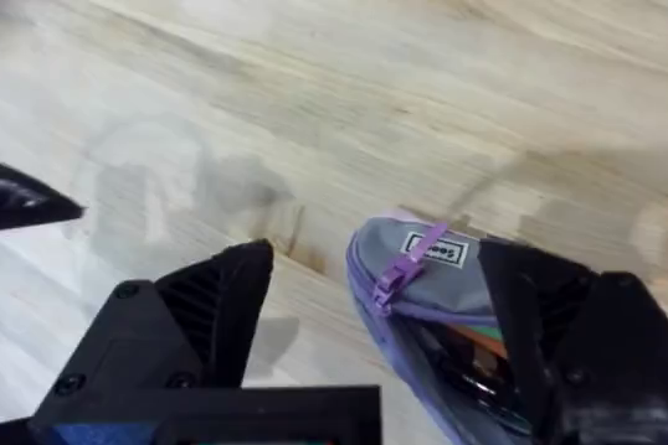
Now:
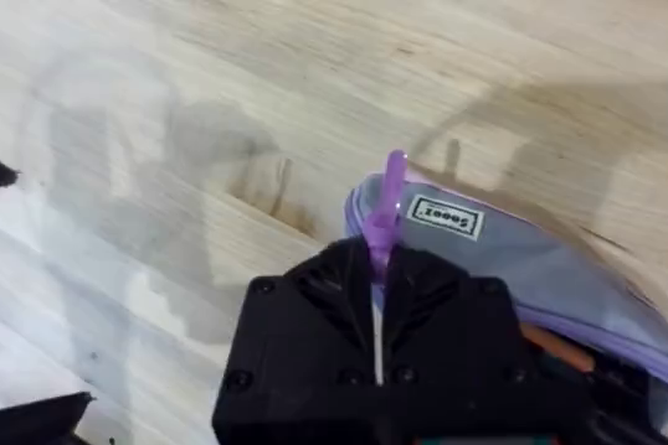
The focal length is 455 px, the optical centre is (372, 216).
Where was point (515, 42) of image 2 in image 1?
[496, 101]
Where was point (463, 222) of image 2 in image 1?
[450, 253]
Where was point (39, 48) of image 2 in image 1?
[94, 117]
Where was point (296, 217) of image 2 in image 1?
[308, 257]
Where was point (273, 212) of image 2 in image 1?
[289, 253]
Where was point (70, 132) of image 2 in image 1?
[114, 186]
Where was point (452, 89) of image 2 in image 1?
[443, 142]
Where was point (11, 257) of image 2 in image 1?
[54, 299]
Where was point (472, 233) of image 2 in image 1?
[458, 262]
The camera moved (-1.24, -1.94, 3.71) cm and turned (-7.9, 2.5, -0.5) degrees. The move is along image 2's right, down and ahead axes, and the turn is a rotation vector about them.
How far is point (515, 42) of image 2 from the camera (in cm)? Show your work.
Same point in image 1: (496, 101)
Lens distortion: small
With the camera's turn undone = (496, 101) rotated by (7.9, -2.5, 0.5) degrees = (481, 34)
Shift in x = 481 - 515 = -34 px
Pixels from centre = 481 - 372 = 109 px
Depth = (focal length · move right - pixels from centre · move ahead) / shift = (455 · (-1.24) - 109 · 3.71) / (-34) = (-564.2 - 404.39) / (-34) = -968.59 / (-34) = 28.5 cm
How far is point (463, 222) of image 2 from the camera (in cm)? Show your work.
Same point in image 1: (450, 253)
Lens distortion: small
With the camera's turn undone = (450, 253) rotated by (7.9, -2.5, 0.5) degrees = (430, 191)
Shift in x = 430 - 463 = -33 px
Pixels from centre = 430 - 372 = 58 px
Depth = (focal length · move right - pixels from centre · move ahead) / shift = (455 · (-1.24) - 58 · 3.71) / (-33) = (-564.2 - 215.18) / (-33) = -779.38 / (-33) = 23.6 cm
